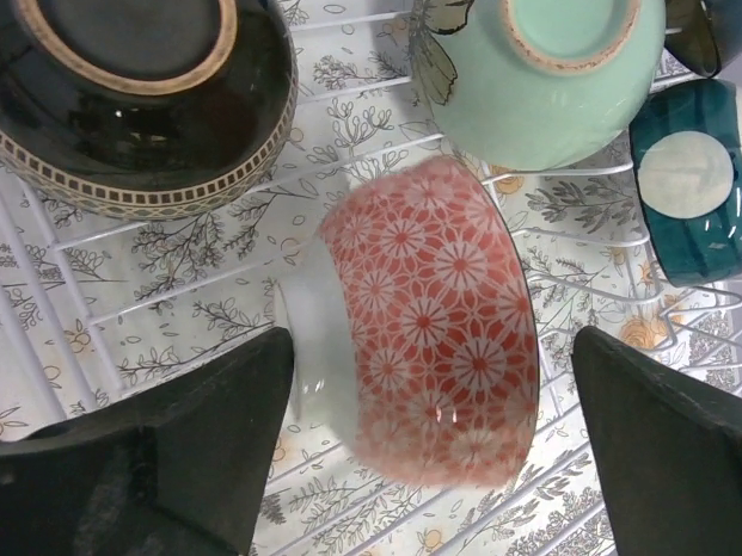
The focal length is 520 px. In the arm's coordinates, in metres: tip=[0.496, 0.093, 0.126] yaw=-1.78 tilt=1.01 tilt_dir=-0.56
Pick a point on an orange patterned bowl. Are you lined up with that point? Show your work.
Orange patterned bowl: at (403, 306)
Spot straight below the gripper: (432, 338)
Gap right in the picture ~ -0.016 m
Gap up in the picture ~ 0.010 m
Picture right, in the arm's axes = (cos(yaw), sin(yaw)) = (cos(-1.78), sin(-1.78)) = (-0.208, -0.978)
Picture up, in the arm's axes = (-sin(yaw), cos(yaw)) = (0.978, -0.208)
Move = gap right * picture right + gap up * picture up = -0.016 * (-0.208, -0.978) + 0.010 * (0.978, -0.208) = (0.013, 0.014) m
New position = tip + move = (0.496, 0.093) + (0.013, 0.014) = (0.509, 0.107) m
Distance to move = sqrt(0.013**2 + 0.014**2) = 0.019 m
Lined up (within 0.02 m)? 0.019 < 0.02, so yes
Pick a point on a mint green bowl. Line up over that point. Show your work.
Mint green bowl: at (537, 54)
Spot straight below the gripper: (432, 338)
Gap right in the picture ~ 0.051 m
Gap up in the picture ~ 0.101 m
Picture right, in the arm's axes = (cos(yaw), sin(yaw)) = (cos(-1.78), sin(-1.78)) = (-0.208, -0.978)
Picture up, in the arm's axes = (-sin(yaw), cos(yaw)) = (0.978, -0.208)
Move = gap right * picture right + gap up * picture up = 0.051 * (-0.208, -0.978) + 0.101 * (0.978, -0.208) = (0.088, -0.071) m
New position = tip + move = (0.496, 0.093) + (0.088, -0.071) = (0.584, 0.022) m
Distance to move = sqrt(0.088**2 + (-0.071)**2) = 0.113 m
Lined up before the move (within 0.02 m)? 0.113 >= 0.02, so no
